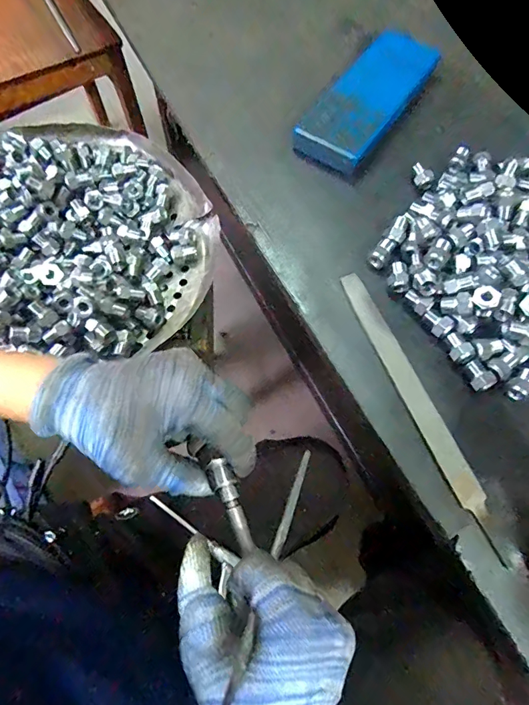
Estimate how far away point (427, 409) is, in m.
0.41
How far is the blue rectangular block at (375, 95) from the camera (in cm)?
55.6
